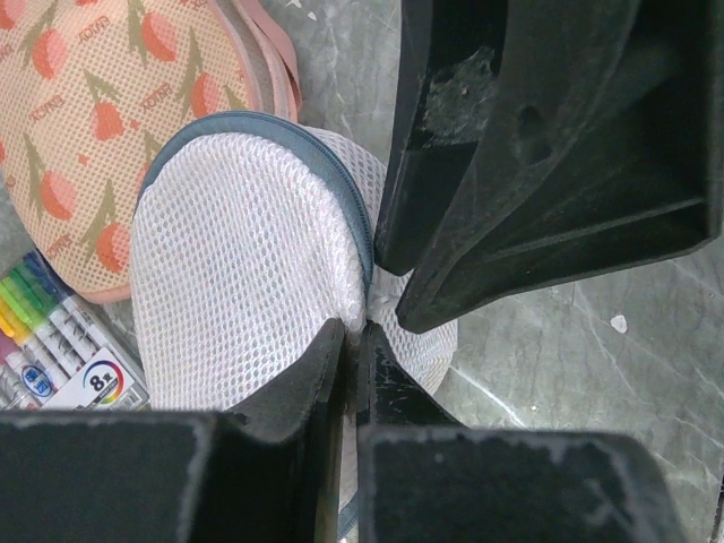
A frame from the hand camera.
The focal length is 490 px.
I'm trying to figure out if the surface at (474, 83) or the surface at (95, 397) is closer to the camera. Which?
The surface at (474, 83)
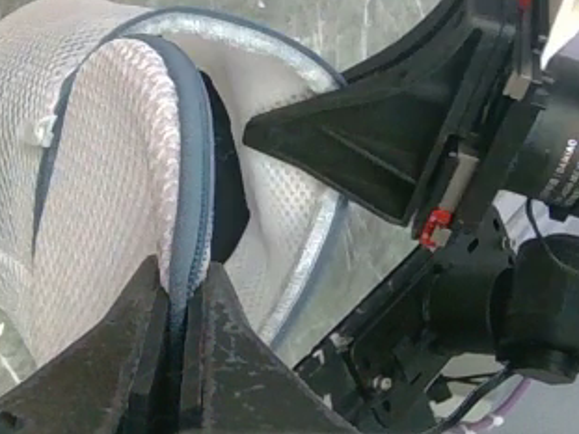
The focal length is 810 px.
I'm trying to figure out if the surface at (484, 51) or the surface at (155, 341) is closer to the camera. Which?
The surface at (155, 341)
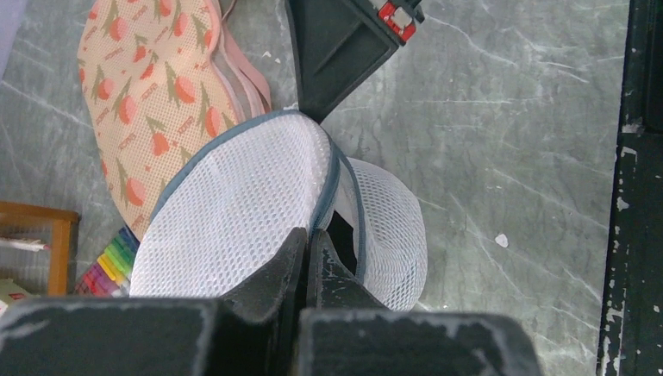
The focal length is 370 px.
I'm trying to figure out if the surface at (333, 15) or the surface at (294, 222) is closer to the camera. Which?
The surface at (294, 222)
